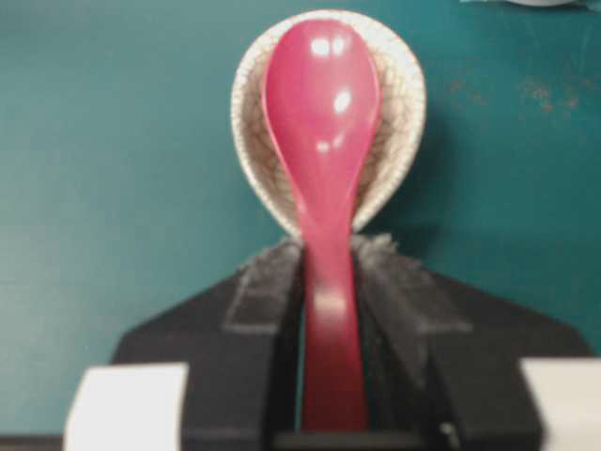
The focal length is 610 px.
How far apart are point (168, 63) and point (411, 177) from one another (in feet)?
0.337

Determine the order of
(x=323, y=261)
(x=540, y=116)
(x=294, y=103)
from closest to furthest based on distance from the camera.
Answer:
(x=323, y=261) → (x=294, y=103) → (x=540, y=116)

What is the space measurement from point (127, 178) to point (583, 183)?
156mm

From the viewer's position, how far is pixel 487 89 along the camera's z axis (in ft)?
0.746

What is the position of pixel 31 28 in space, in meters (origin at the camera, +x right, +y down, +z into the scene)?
(-0.106, -0.082, 0.243)

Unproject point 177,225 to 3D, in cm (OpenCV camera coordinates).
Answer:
(-3.9, -0.3, 20.0)

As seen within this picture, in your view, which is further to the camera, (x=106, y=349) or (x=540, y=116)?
(x=540, y=116)

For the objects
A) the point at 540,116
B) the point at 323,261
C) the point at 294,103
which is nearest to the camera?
the point at 323,261

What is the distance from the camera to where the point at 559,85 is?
22.8 cm

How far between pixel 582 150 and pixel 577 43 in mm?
52

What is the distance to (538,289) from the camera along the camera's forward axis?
0.621ft

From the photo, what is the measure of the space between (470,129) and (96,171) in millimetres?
133

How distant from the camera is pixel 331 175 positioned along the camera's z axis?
7.17 inches

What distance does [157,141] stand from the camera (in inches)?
8.52

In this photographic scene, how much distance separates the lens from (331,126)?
7.50 inches

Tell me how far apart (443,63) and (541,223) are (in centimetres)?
7.4

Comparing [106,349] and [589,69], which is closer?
[106,349]

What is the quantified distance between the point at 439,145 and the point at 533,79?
50 millimetres

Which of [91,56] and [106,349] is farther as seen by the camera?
[91,56]

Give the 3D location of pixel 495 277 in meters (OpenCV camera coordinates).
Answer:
(0.062, 0.014, 0.191)

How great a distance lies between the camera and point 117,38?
0.240m

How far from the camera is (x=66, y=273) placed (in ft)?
0.631

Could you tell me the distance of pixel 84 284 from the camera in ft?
0.625
